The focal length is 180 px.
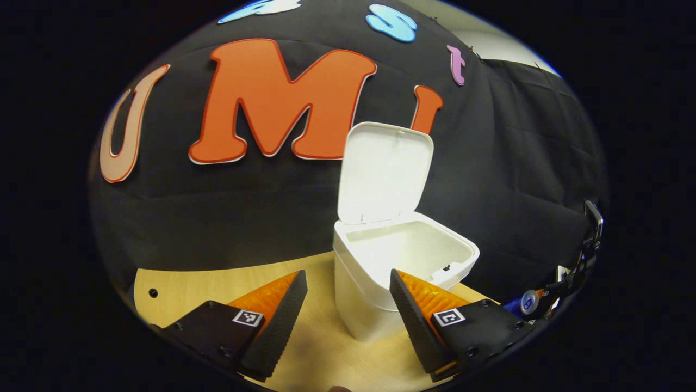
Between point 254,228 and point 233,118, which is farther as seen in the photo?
point 254,228

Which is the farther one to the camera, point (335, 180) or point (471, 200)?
point (471, 200)

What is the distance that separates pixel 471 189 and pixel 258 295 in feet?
2.863

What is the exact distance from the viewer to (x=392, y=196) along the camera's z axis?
0.341m

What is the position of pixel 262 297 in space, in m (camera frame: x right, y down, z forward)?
(-0.057, 0.075, 0.090)

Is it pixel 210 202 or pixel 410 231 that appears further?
pixel 410 231

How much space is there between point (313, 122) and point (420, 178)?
26.0 centimetres

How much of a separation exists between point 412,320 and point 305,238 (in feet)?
1.344

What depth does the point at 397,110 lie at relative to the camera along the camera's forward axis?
0.412 m

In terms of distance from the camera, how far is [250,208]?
32.7cm

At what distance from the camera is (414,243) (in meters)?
0.377

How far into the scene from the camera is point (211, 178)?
0.255 meters

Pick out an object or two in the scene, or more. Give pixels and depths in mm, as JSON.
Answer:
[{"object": "visible table", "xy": [218, 285], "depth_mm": 334}, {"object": "bin", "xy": [380, 283], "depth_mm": 168}]

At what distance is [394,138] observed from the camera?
0.280m

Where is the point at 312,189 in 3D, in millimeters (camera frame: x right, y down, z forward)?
(-78, -26, 387)

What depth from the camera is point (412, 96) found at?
40.8 cm

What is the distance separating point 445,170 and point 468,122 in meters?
0.302

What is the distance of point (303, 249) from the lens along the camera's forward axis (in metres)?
0.474
